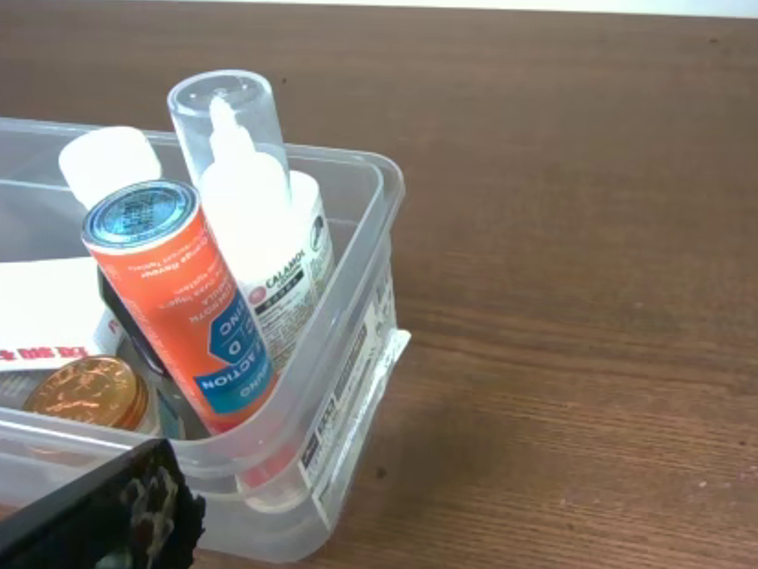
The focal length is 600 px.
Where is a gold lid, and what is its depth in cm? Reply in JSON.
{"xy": [94, 393], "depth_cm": 21.3}
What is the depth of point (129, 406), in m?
0.210
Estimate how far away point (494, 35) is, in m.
0.549
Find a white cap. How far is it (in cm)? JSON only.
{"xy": [107, 160], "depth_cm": 21.1}
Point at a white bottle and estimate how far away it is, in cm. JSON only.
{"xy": [265, 217], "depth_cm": 19.7}
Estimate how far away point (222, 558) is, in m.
0.221
